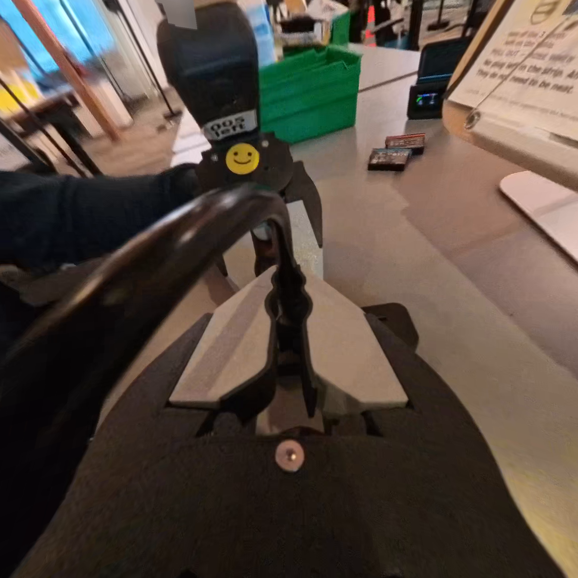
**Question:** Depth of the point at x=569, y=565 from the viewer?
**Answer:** Looks like 0.107 metres.

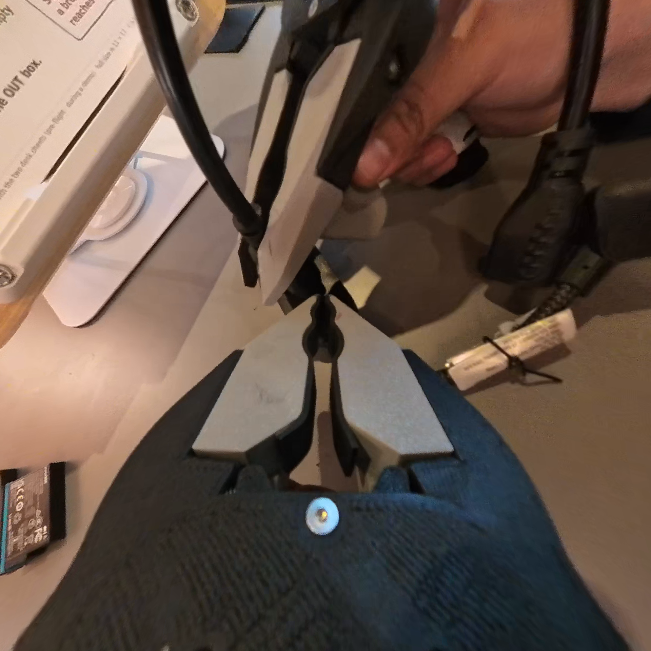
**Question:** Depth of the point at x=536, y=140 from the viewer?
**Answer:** Looks like 0.174 metres.

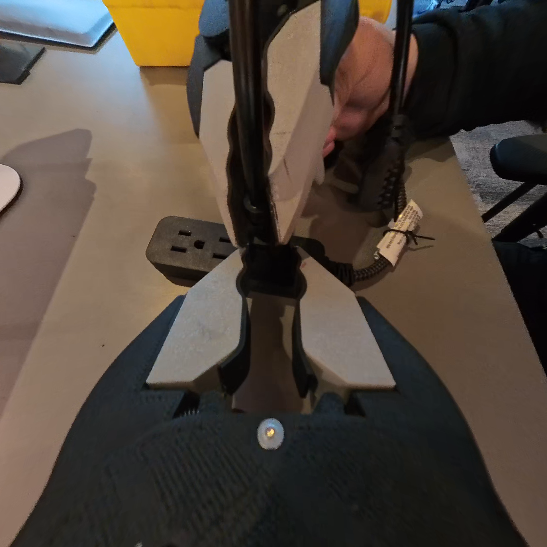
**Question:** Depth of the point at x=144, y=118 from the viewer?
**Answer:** Looks like 0.239 metres.

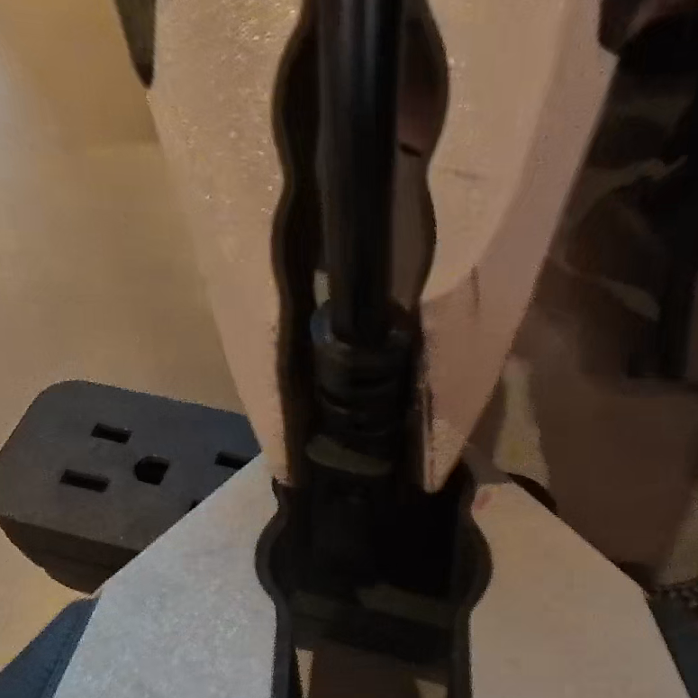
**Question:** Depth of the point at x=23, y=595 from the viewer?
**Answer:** Looks like 0.164 metres.

